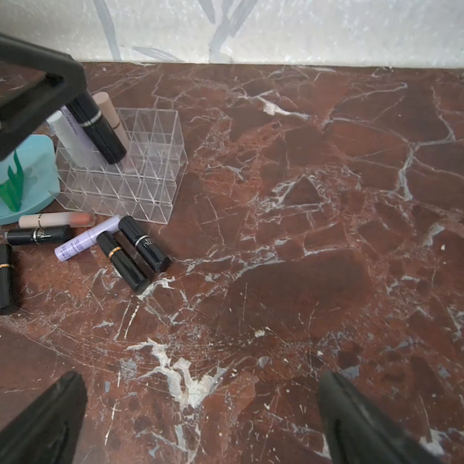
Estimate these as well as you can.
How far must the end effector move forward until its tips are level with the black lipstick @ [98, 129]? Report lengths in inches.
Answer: 6.2in.
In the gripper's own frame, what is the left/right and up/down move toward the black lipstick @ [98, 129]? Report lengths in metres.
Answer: Left: 0.082m and up: 0.064m.
